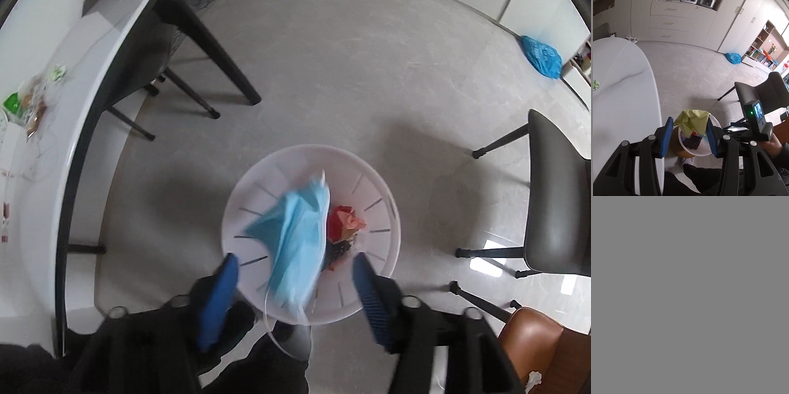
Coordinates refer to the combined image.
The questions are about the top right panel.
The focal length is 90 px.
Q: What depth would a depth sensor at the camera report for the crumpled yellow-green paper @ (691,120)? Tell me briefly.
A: Depth: 11.6 centimetres.
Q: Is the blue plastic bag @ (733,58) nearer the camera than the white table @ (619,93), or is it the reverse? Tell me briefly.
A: Looks like the white table.
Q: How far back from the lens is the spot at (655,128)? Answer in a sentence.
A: The depth is 20.4 centimetres.
